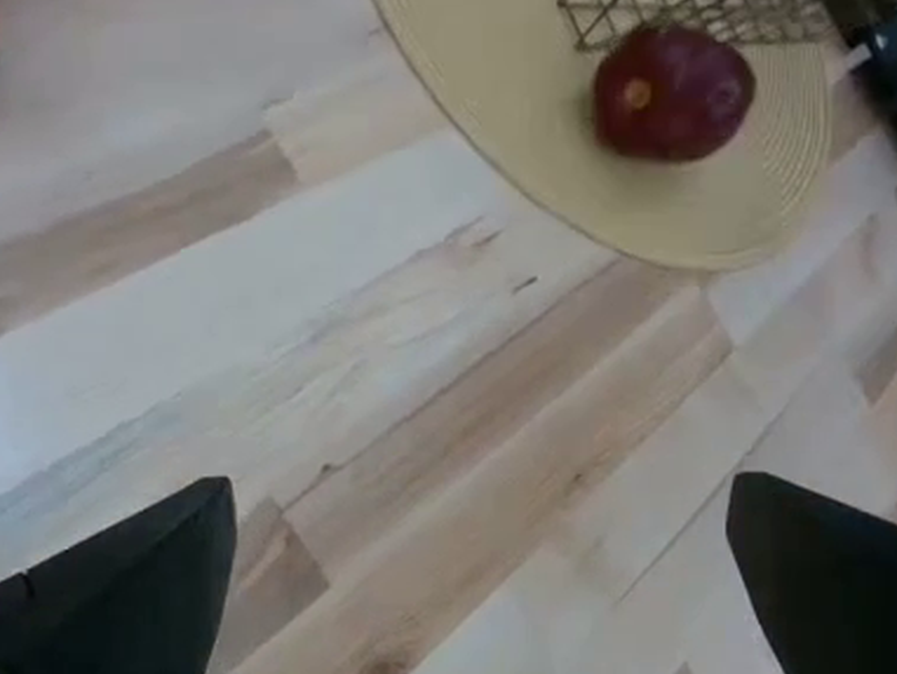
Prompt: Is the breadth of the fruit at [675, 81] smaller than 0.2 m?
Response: yes

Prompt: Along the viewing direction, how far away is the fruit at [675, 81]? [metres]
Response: Maybe 0.37 m.

